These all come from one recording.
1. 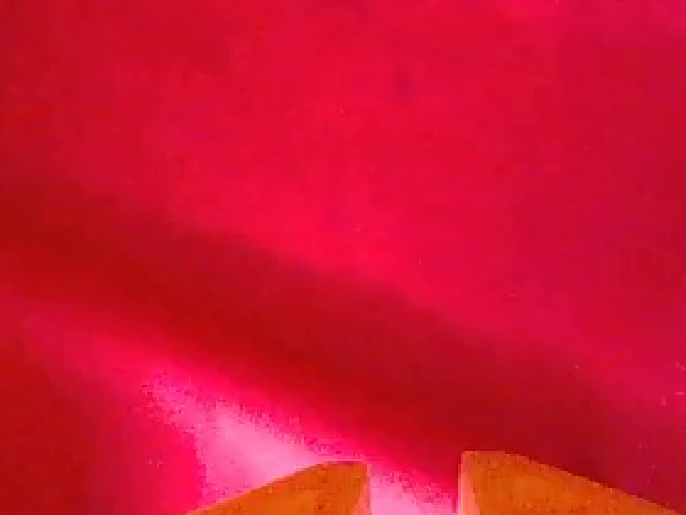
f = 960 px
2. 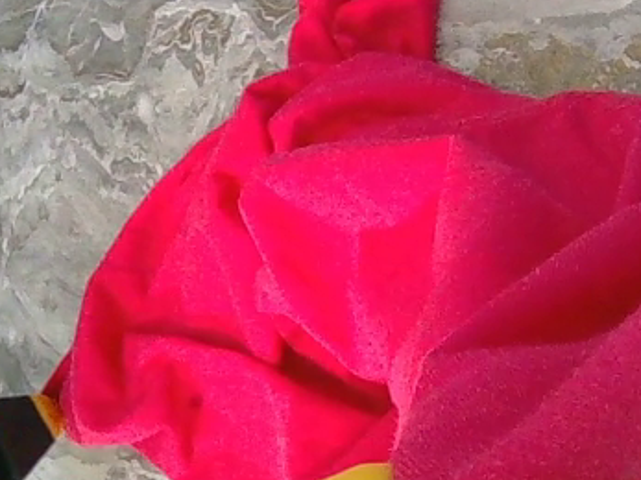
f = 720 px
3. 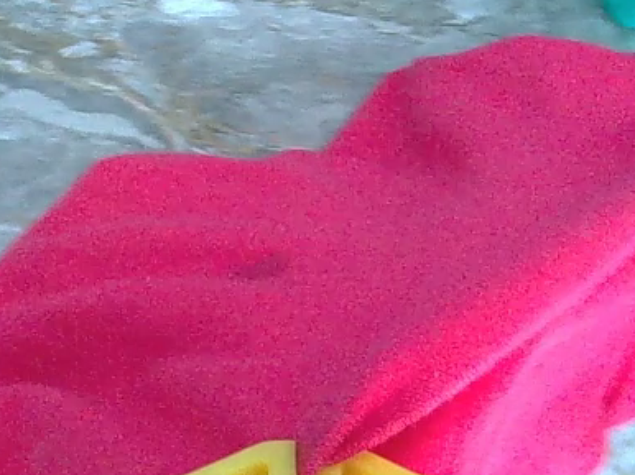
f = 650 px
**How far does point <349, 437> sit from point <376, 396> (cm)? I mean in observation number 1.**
0.8 centimeters

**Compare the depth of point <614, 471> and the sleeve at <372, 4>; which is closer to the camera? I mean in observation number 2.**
point <614, 471>

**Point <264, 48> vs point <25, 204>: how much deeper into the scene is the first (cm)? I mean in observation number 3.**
6.0 centimeters

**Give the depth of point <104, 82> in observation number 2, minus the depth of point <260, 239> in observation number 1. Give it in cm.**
39.4 centimeters

